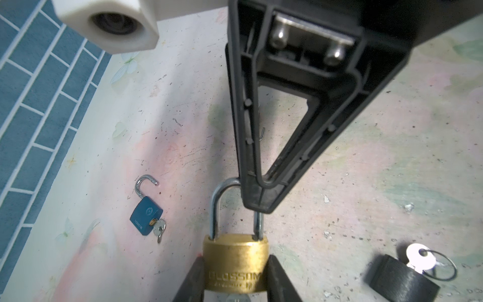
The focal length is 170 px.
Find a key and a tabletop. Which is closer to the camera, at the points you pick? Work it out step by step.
Key: pixel (420, 257), depth ≈ 13.4 cm
Tabletop: pixel (378, 161), depth ≈ 16.5 cm
Comparison: 13.4 < 16.5
Closer: key
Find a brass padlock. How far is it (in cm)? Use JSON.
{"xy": [236, 261], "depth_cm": 8.8}
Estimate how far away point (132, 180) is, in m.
0.281
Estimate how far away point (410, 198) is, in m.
0.148
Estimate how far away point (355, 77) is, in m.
0.061
